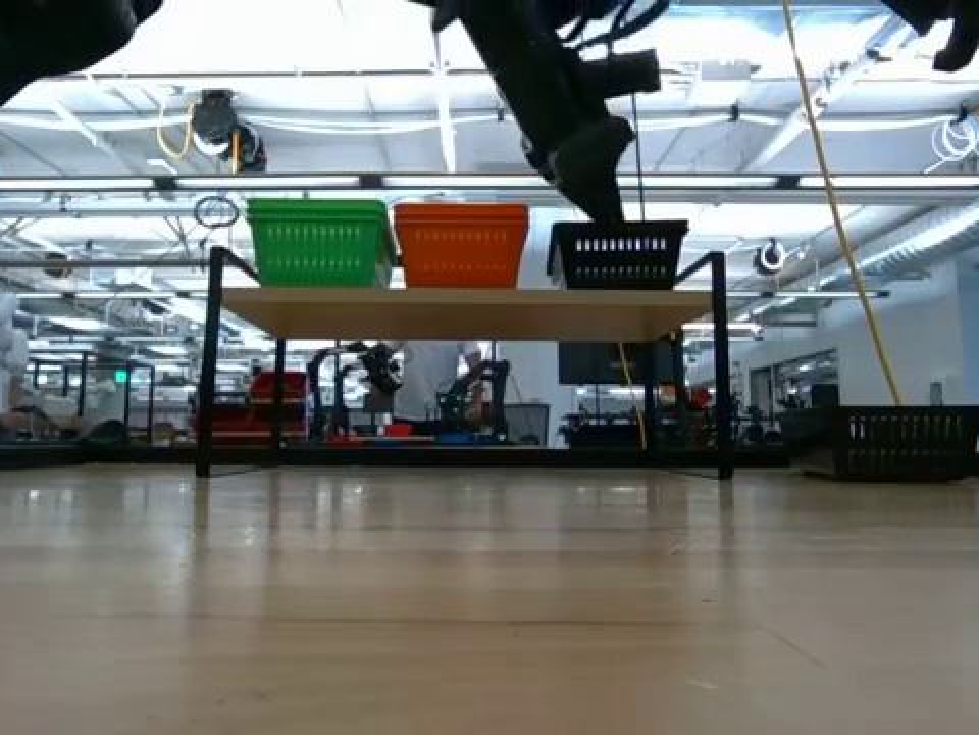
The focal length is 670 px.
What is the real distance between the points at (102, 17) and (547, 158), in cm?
30.3
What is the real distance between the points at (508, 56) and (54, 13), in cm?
28.9
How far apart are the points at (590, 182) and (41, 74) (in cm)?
38.4
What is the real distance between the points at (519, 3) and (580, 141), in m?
0.115
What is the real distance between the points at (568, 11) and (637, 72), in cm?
7.2
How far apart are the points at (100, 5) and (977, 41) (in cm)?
58.0
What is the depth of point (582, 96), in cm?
48.6
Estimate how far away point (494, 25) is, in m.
0.467
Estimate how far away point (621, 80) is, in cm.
48.7
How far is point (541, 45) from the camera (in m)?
0.474
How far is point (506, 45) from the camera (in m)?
0.472
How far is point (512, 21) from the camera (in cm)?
46.5
